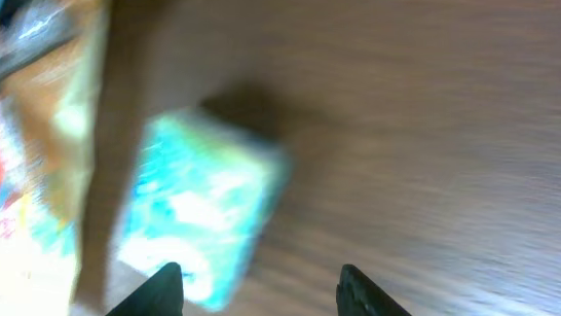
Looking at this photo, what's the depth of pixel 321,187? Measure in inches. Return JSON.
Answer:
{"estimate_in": 5.7}
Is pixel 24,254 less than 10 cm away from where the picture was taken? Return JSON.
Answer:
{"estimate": false}
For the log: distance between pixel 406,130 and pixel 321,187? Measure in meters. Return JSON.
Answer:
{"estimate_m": 0.041}
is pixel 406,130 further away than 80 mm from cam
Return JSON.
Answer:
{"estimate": true}
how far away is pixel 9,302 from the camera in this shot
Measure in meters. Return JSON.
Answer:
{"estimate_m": 0.170}
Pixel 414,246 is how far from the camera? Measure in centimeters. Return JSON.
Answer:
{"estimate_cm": 14.1}
